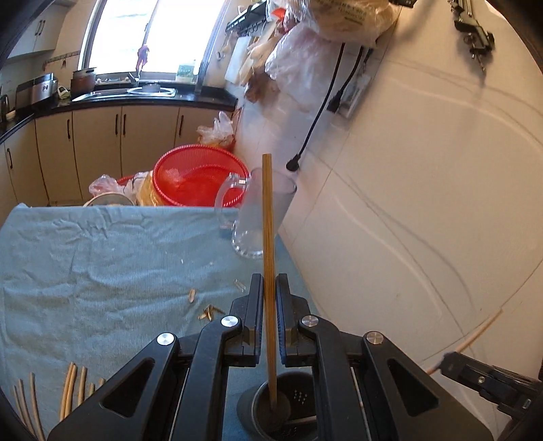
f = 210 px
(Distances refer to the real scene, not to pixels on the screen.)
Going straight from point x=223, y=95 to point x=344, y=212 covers 141.7 centimetres.
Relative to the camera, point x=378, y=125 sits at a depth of 33.6 centimetres.
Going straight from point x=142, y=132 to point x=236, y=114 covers 59.1 centimetres.
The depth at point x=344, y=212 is 43.8 centimetres.
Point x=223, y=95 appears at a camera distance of 133.3 centimetres.
